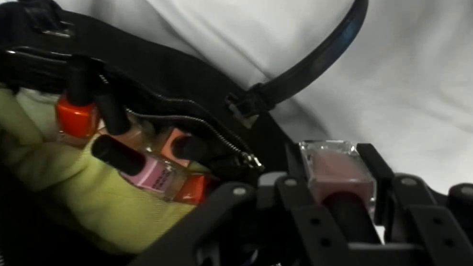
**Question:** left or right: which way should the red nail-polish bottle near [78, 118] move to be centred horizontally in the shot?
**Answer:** Right.

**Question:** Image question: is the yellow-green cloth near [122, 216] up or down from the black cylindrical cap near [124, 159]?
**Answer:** Down.

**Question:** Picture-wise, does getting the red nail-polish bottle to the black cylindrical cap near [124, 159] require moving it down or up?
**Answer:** Down.

